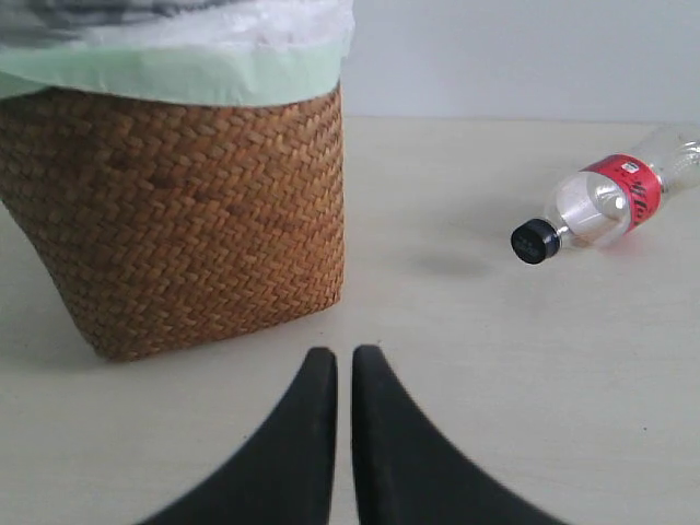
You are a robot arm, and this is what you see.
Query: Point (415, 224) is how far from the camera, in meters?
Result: Somewhere near 0.47 m.
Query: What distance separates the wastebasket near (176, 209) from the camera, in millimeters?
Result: 268 mm, roughly.
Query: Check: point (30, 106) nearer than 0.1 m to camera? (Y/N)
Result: N
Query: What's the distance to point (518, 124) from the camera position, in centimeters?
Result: That's 64 cm.
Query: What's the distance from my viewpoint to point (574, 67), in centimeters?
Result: Its depth is about 60 cm.
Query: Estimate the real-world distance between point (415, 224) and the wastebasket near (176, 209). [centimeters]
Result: About 25 cm apart.
